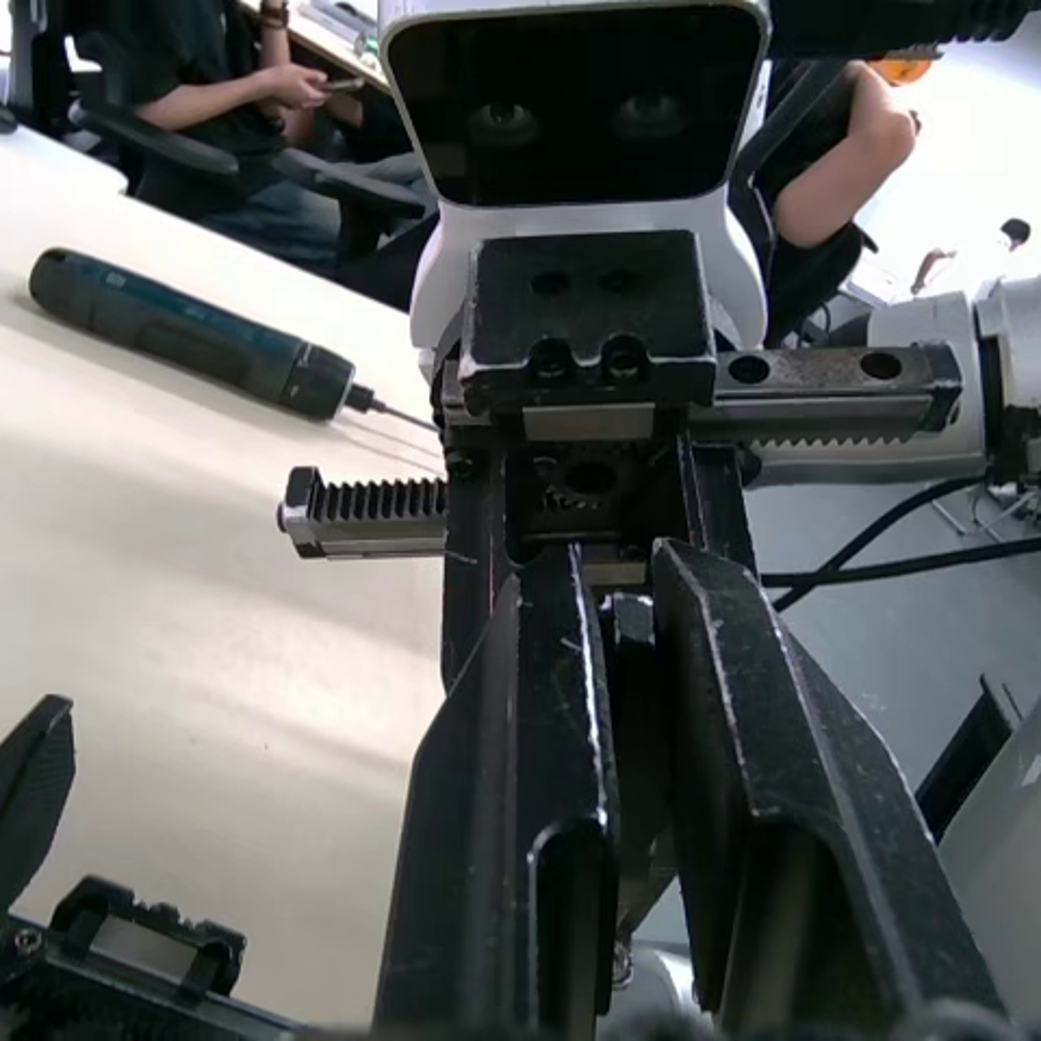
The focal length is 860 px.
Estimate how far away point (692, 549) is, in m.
0.086
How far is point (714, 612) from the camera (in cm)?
7.5
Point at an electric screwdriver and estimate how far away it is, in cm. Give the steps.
Pixel: (185, 326)
Opposite edges: (220, 380), (244, 319)
Span in pixels = √((244 - 220)² + (380 - 319)²) = 66 px
True span ≈ 3.5 cm
Depth = focal length × true span / span in pixels = 860 × 3.5 / 66 = 45.6 cm
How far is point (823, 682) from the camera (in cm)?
7.0
